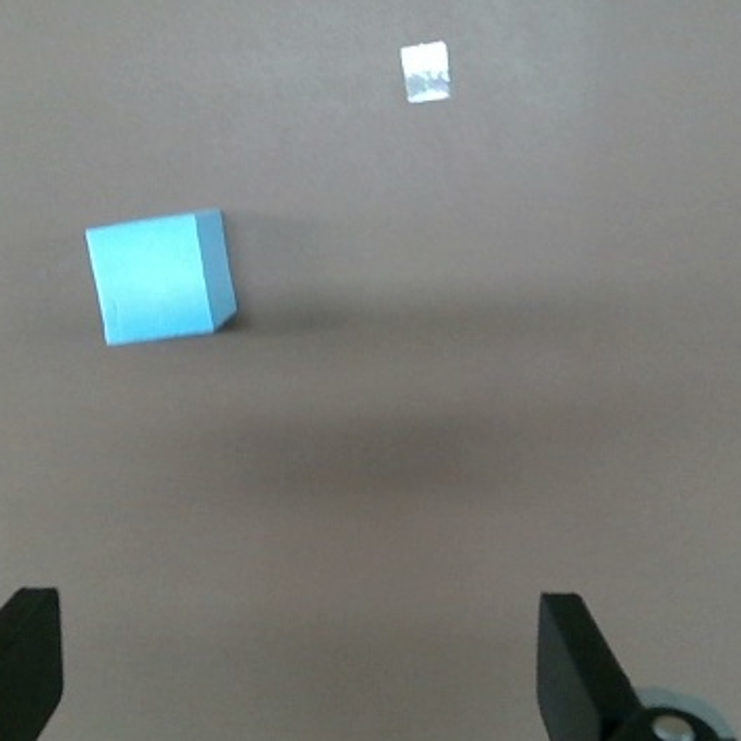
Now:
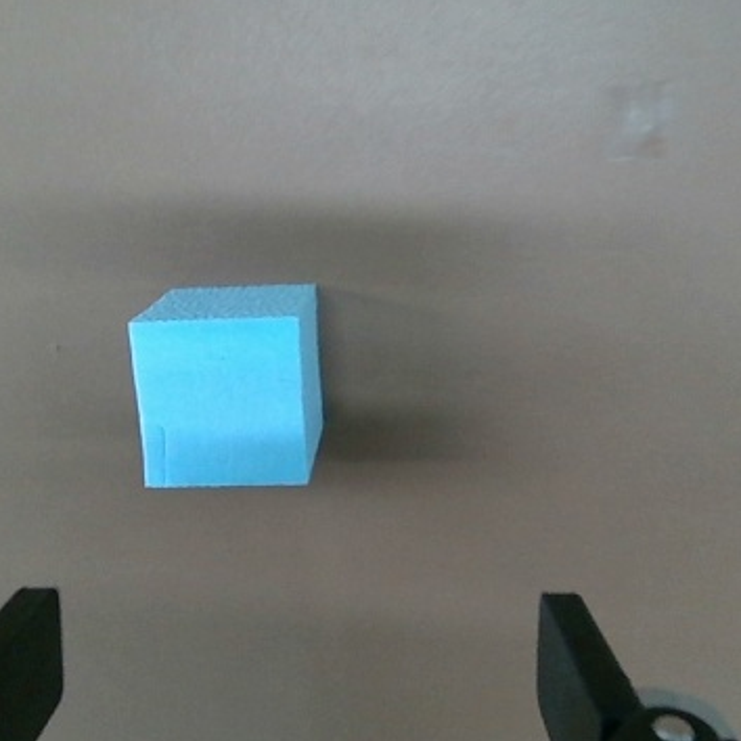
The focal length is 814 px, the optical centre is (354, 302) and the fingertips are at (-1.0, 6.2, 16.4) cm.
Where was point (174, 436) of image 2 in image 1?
[123, 305]
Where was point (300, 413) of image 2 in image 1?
[203, 278]
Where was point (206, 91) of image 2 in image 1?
[132, 83]
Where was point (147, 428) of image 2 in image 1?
[104, 300]
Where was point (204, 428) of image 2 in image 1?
[142, 297]
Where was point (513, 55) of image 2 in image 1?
[336, 36]
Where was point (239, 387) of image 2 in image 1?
[162, 266]
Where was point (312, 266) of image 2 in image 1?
[217, 197]
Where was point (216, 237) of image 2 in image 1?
[148, 183]
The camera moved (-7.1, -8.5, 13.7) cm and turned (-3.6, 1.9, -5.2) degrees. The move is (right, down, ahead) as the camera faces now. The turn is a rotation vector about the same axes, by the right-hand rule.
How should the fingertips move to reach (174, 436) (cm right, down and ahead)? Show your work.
Match in image 1: (123, 305)
Lens distortion: small
Without the rotation = (123, 305) rotated by (3.6, -1.9, 5.2) degrees = (96, 231)
Parallax in y = 231 - 436 = -205 px
Pixels from centre = 231 - 302 = -71 px
Depth = (focal length × move down - pixels from centre × move ahead) / parallax = (814 × (-8.5) - (-71) × 13.7) / (-205) = (-6919 - (-972.7)) / (-205) = -5946.3 / (-205) = 29.0 cm
Right of the camera = (x - centre x) × depth / focal length = (174 - 354) × 29.0 / 814 = -6.4 cm
Down from the camera = (y - centre y) × depth / focal length = (436 - 302) × 29.0 / 814 = 4.8 cm
Offset = (right, down, depth) - fingertips = (-6.4, 4.8, 29.0) - (-1.0, 6.2, 16.4) = (-5.4, -1.4, 12.6) cm
Is that point where the fingertips would close? no
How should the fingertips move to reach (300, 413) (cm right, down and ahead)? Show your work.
Match in image 1: (203, 278)
Lens distortion: small
Without the rotation = (203, 278) rotated by (3.6, -1.9, 5.2) degrees = (179, 211)
Parallax in y = 211 - 413 = -202 px
Pixels from centre = 211 - 302 = -91 px
Depth = (focal length × move down - pixels from centre × move ahead) / parallax = (814 × (-8.5) - (-91) × 13.7) / (-202) = (-6919 - (-1246.7)) / (-202) = -5672.3 / (-202) = 28.1 cm
Right of the camera = (x - centre x) × depth / focal length = (300 - 354) × 28.1 / 814 = -1.9 cm
Down from the camera = (y - centre y) × depth / focal length = (413 - 302) × 28.1 / 814 = 3.8 cm
Offset = (right, down, depth) - fingertips = (-1.9, 3.8, 28.1) - (-1.0, 6.2, 16.4) = (-0.9, -2.4, 11.7) cm
Is that point where the fingertips would close? no
